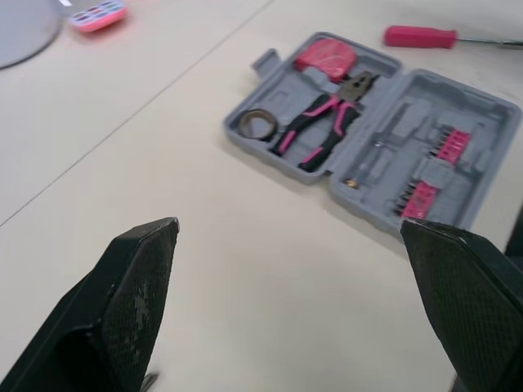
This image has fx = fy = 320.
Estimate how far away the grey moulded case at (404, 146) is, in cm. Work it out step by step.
Actual size ≈ 25.3 cm
Endpoints: (260, 77), (488, 186)
Apparent size = √((488 - 260)² + (186 - 77)²) = 253 px
Distance = focal length × actual size / apparent size = 320 × 25.3 / 253 = 32.0 cm
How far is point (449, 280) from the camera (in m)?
0.08
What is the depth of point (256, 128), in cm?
33.8
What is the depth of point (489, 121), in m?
0.33
